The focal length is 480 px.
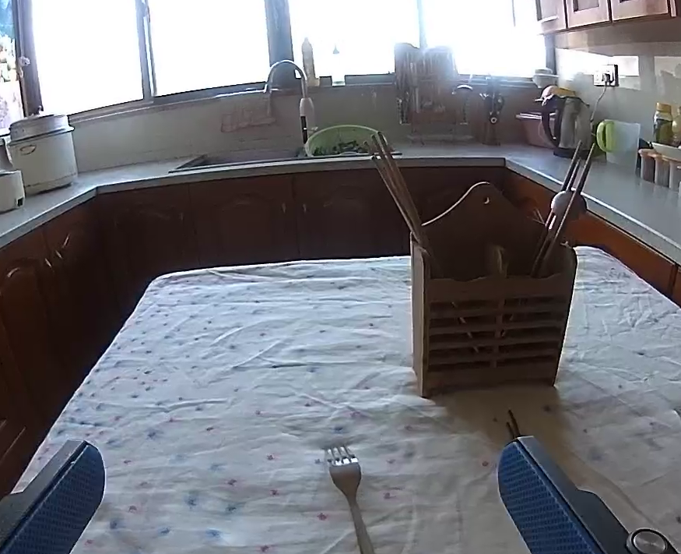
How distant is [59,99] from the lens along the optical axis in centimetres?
211.2

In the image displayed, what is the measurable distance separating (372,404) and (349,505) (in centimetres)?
12.3

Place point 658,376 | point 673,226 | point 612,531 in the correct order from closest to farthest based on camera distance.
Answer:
1. point 612,531
2. point 658,376
3. point 673,226

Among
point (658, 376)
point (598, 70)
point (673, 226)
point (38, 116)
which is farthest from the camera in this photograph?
point (598, 70)

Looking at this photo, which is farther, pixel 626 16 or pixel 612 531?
pixel 626 16

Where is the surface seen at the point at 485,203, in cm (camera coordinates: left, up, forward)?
(-14.0, 7.1, 44.8)

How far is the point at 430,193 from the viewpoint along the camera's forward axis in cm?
158.7

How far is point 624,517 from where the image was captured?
0.276 metres

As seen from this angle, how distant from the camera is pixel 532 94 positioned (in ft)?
6.510

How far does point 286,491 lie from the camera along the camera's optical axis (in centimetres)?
33.3

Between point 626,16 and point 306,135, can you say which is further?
point 306,135

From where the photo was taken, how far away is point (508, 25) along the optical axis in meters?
1.885

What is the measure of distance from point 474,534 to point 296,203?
4.590 feet

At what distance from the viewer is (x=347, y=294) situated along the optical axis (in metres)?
0.669

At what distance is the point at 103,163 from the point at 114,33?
694 millimetres

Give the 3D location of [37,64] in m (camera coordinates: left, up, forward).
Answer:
(1.582, 1.176, 2.018)

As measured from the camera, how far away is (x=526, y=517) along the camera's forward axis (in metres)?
0.094

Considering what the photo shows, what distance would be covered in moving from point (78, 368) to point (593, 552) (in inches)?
63.47

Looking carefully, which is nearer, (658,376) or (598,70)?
(658,376)

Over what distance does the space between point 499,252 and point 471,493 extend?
0.201m

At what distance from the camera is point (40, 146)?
1505 mm

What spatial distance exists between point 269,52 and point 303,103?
459 millimetres

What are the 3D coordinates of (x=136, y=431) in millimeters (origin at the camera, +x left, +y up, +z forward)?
(186, -141, 397)
